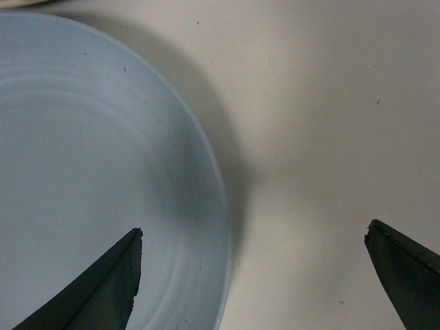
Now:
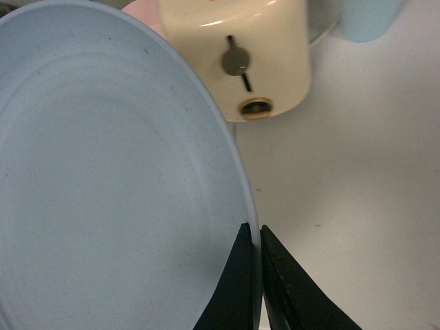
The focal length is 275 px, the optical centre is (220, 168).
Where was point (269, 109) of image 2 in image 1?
out of view
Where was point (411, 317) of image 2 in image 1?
out of view
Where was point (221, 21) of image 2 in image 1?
out of view
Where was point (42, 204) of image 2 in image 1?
out of view
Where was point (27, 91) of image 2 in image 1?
out of view
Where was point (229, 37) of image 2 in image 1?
out of view
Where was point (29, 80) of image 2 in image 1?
out of view
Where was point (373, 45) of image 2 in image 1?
out of view
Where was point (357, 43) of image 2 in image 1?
out of view
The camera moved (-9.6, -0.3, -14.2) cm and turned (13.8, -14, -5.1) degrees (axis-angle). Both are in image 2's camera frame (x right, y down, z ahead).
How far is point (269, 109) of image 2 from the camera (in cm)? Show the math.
Match in image 1: out of view, so can't triangulate
Depth by eye ~ 29.6 cm
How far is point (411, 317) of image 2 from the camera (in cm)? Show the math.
Match in image 1: out of view, so can't triangulate
Depth by eye ~ 24.3 cm
